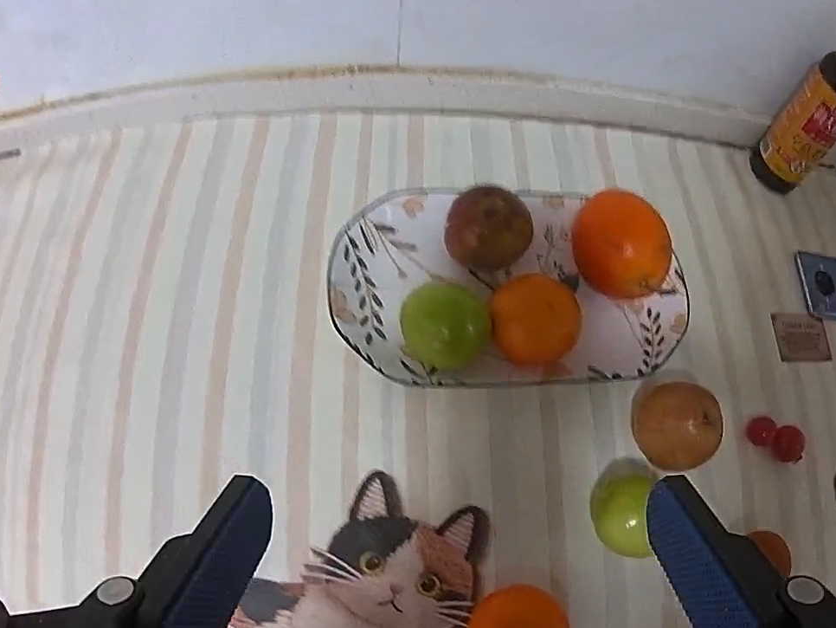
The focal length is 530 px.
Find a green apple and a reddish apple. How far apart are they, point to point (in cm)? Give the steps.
Green apple: pixel (446, 323), depth ≈ 33.4 cm
Reddish apple: pixel (489, 229), depth ≈ 35.9 cm
Gap in the image plane ≈ 7.1 cm
Depth gap = 35.9 - 33.4 = 2.5 cm
Straight-line distance = √(gap in the image plane² + depth gap²) = √(7.1² + 2.5²) = 7.5 cm
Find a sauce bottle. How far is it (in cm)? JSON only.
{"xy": [818, 118], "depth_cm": 39.3}
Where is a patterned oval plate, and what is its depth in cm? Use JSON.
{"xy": [356, 272], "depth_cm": 38.4}
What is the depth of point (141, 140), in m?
0.429
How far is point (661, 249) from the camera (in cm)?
35.6
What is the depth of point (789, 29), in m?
0.364
